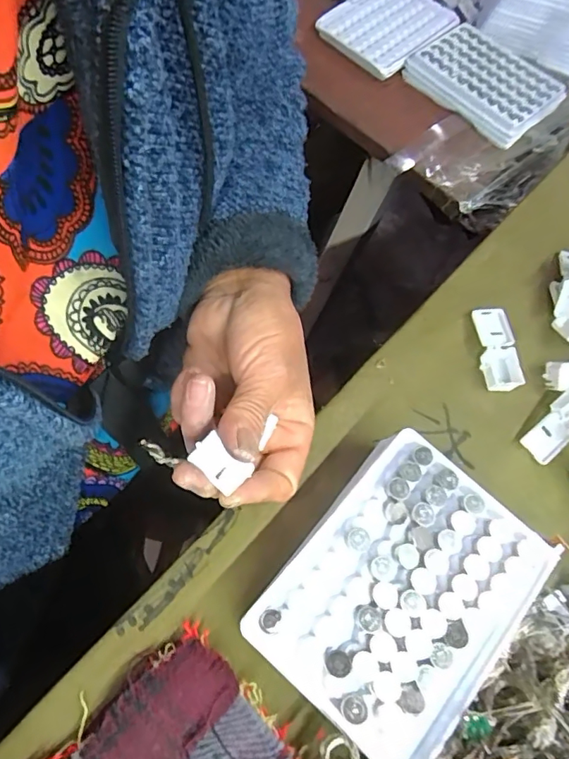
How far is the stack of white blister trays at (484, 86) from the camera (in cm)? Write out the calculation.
Endpoints: (428, 43), (539, 122)
Physical span ≈ 13.1 cm
Apparent span = sqrt((539 - 428)^2 + (122 - 43)^2) = 136 px
Focal length ≈ 510 px
Distance = focal length * physical span / apparent span = 510 * 13.1 / 136 = 49.1 cm
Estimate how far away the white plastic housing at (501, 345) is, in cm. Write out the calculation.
Endpoints: (485, 308), (507, 392)
Physical span ≈ 5.5 cm
Apparent span = sqrt((507 - 485)^2 + (392 - 308)^2) = 87 px
Distance = focal length * physical span / apparent span = 510 * 5.5 / 87 = 32.2 cm
